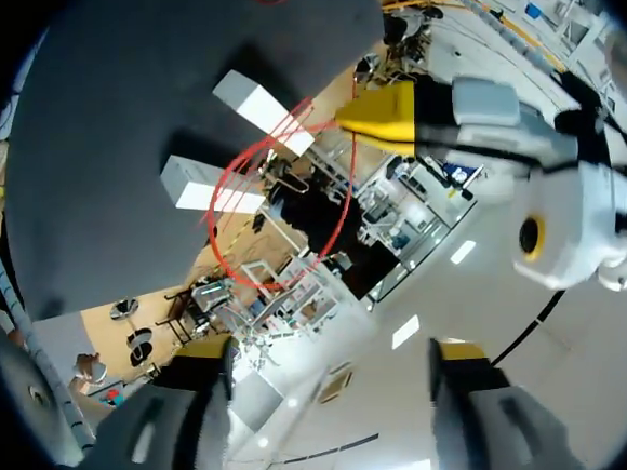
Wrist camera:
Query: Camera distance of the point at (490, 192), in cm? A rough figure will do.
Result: 396 cm
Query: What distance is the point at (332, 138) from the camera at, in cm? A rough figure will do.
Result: 244 cm
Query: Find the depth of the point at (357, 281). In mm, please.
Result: 2334 mm
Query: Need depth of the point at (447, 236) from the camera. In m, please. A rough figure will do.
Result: 5.47 m
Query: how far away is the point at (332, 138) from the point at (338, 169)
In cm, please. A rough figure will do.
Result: 56 cm
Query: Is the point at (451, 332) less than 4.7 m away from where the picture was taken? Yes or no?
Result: yes
